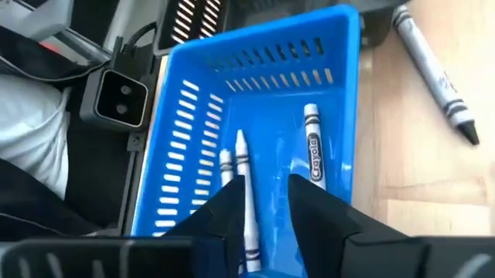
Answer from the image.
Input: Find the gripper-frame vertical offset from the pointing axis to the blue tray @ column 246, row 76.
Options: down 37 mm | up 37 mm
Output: up 37 mm
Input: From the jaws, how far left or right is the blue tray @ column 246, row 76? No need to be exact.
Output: left 10 mm
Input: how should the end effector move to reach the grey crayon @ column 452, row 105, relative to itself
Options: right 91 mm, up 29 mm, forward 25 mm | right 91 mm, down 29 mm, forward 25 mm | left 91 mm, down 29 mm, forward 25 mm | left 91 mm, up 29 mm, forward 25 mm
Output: right 91 mm, up 29 mm, forward 25 mm
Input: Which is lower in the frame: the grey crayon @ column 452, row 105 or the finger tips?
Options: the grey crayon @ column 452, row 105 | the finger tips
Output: the finger tips
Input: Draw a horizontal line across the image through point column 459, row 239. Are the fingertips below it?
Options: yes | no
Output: no
